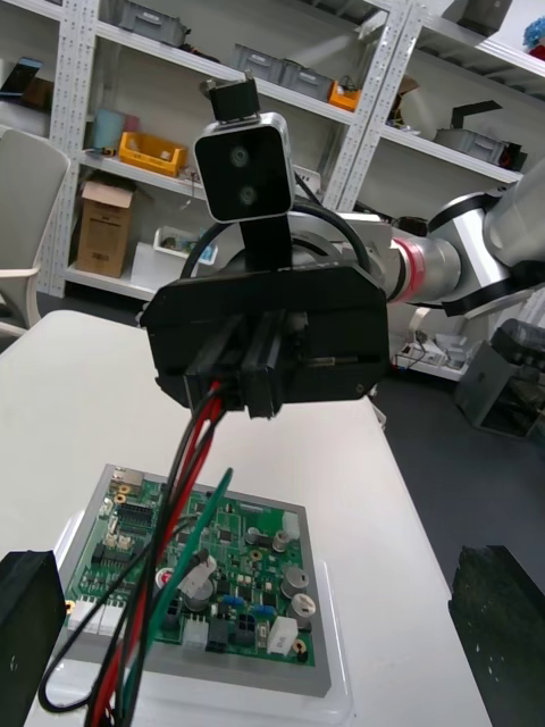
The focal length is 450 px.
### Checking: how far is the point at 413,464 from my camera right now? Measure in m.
approximately 2.158 m

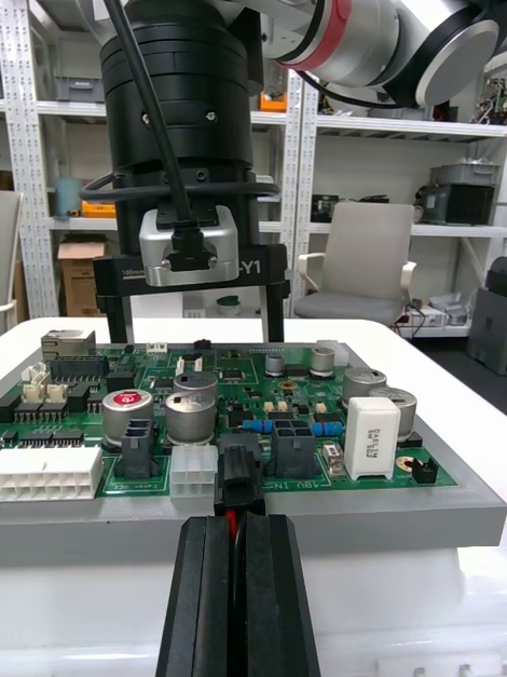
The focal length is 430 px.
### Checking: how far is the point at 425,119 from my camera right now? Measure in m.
approximately 2.253 m

